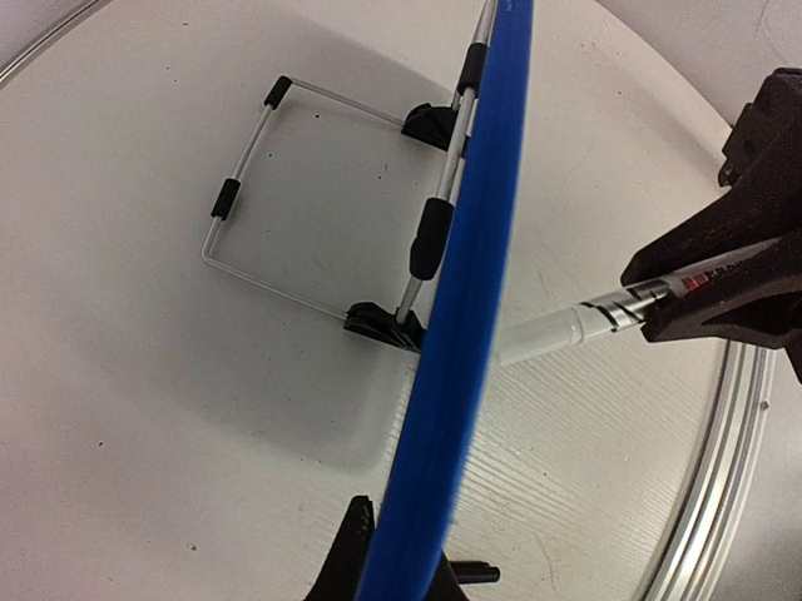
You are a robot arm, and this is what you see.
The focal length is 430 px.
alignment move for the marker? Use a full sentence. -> In the wrist camera view, aligning the jaws with the marker takes a move of 5.6 centimetres right and 4.3 centimetres up.
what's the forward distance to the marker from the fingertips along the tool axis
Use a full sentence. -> Depth-wise, along the approach, the marker lies in front of the fingers by 2.1 centimetres.
